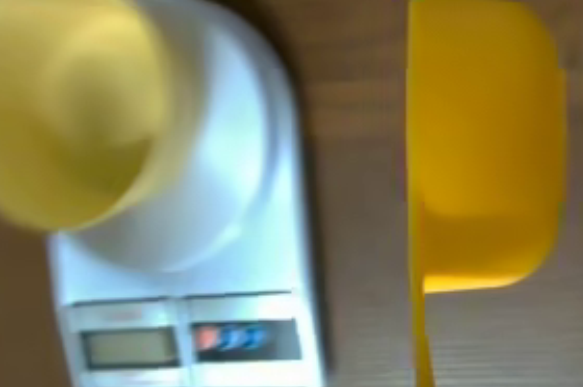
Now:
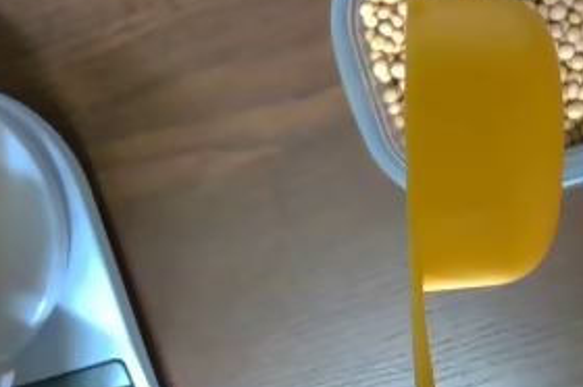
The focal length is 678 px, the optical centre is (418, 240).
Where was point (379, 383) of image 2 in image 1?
[540, 375]
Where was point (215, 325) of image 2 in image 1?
[384, 280]
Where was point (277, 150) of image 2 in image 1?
hidden
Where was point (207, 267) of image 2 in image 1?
[389, 222]
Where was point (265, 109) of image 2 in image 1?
hidden
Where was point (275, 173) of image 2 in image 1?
hidden
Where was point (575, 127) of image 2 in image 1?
out of view
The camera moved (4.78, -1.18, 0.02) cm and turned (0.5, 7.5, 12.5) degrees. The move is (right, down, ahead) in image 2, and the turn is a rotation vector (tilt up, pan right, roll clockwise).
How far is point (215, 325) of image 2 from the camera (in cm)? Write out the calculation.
In image 1: (384, 280)
Lens distortion: small
Corrected for the turn = (384, 280) rotated by (-0.5, -7.5, -12.5) degrees = (305, 303)
Shift in x = 305 - 215 = 90 px
Pixels from centre = 305 - 418 = -113 px
Depth = (focal length * move right - pixels from centre * move ahead) / shift = (678 * 4.78 - (-113) * 0.02) / 90 = (3240.84 - (-2.26)) / 90 = 3243.1 / 90 = 36.0 cm
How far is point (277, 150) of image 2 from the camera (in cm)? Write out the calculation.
In image 1: hidden, so can't triangulate
Estimated depth ≈ 34.5 cm
